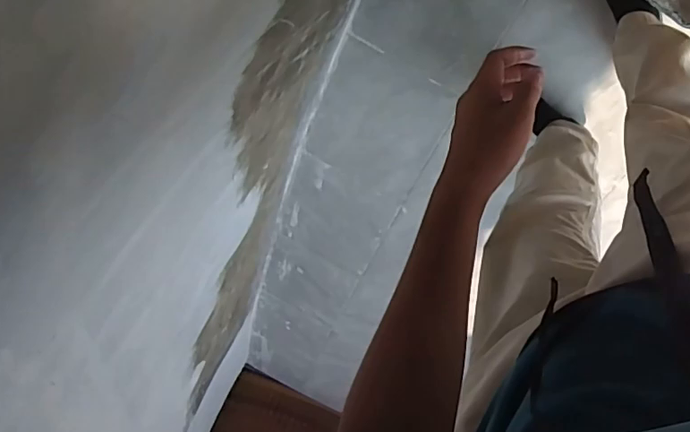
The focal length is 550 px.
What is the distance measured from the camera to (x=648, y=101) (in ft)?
2.02

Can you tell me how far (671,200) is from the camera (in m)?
0.48

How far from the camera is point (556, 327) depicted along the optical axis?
469 mm

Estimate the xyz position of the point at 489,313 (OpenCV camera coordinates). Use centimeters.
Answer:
(18.3, 13.0, 70.0)

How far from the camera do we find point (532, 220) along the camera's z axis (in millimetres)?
784

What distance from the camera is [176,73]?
1.688ft

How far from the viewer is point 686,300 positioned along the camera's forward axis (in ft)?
1.23

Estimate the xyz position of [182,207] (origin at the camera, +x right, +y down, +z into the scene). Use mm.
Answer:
(-240, -4, 779)

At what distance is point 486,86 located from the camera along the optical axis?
41.2 centimetres

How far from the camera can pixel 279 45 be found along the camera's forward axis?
32.27 inches

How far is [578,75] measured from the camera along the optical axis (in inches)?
39.32
